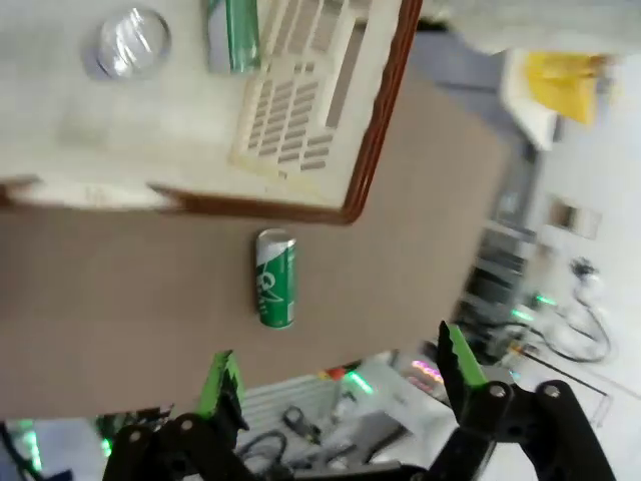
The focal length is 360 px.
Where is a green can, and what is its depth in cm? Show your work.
Pixel: (274, 279)
Edges: (274, 228), (274, 328)
Size in the image = 328 - 228 = 100 px
Real size ≈ 13.9 cm
Depth = focal length × real size / size in the image = 360 × 13.9 / 100 = 50.0 cm
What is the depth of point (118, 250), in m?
0.361
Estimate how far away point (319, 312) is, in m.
0.625
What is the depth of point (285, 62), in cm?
34.3
